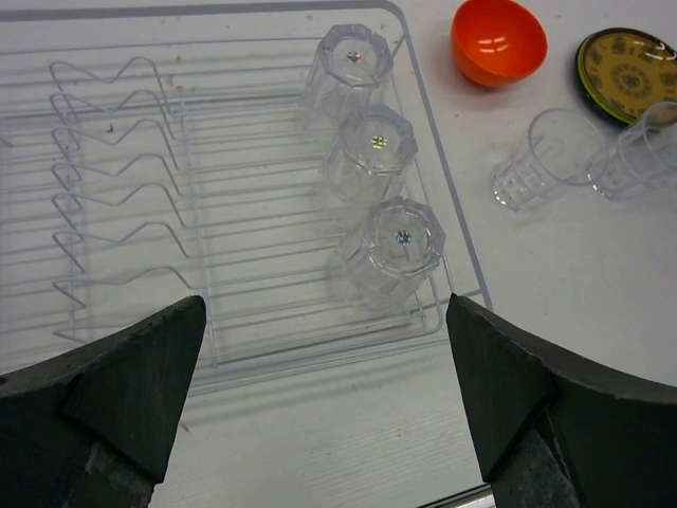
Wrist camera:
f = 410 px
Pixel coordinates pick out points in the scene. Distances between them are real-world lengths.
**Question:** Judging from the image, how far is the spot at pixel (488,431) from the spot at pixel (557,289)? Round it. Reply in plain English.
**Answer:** Straight-line distance, the spot at pixel (488,431) to the spot at pixel (557,289): 38 cm.

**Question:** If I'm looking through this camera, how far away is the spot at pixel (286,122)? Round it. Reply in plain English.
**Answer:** In this image, the depth of the spot at pixel (286,122) is roughly 45 cm.

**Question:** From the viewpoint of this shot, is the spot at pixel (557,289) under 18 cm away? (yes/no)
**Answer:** No

